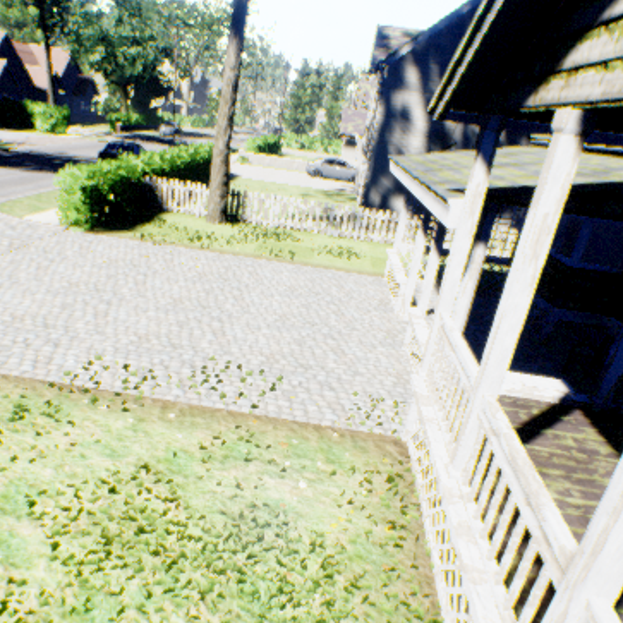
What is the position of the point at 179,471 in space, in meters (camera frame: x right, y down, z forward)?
(-1.69, 2.05, 6.68)

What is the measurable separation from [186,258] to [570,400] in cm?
1182

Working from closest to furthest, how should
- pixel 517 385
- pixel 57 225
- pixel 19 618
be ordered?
pixel 19 618 < pixel 517 385 < pixel 57 225

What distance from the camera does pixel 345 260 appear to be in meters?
19.6

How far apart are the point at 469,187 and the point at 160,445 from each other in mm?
5172

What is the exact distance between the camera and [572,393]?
8.21m

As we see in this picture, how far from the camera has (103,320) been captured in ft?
36.4

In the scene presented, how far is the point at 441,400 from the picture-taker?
22.4 feet

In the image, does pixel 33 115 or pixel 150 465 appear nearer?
pixel 150 465

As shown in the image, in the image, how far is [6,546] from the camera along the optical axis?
5052 mm

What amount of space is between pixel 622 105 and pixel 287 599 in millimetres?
4684

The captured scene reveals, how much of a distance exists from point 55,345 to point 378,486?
628cm

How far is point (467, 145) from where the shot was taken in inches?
1082

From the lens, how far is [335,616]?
488 centimetres

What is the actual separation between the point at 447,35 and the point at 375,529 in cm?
2570

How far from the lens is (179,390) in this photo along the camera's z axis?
344 inches

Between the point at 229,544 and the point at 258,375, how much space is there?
173 inches

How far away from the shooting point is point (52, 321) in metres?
10.6

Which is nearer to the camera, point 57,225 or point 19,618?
point 19,618

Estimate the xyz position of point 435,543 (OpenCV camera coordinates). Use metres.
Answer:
(1.39, 2.63, 5.98)

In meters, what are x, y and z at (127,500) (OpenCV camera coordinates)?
(-2.13, 2.20, 6.00)

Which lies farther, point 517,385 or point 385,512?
point 517,385

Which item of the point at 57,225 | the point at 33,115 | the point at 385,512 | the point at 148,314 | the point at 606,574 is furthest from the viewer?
the point at 33,115
